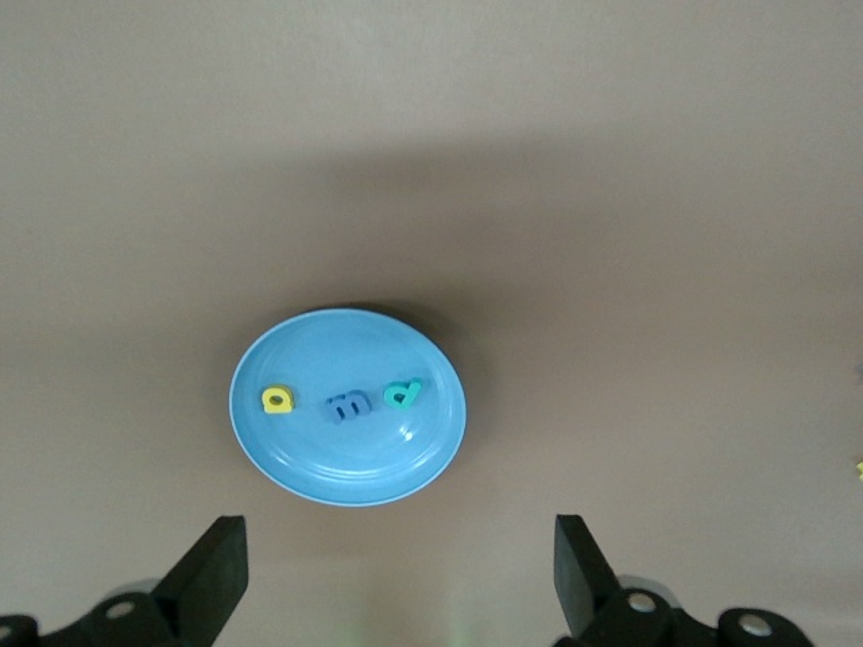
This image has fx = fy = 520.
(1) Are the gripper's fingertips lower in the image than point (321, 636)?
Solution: no
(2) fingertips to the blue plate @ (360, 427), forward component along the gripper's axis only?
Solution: about 301mm
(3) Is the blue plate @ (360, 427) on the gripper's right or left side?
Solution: left
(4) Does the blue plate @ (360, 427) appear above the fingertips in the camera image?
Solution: yes
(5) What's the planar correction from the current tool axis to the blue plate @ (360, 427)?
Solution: left 57mm, then down 53mm
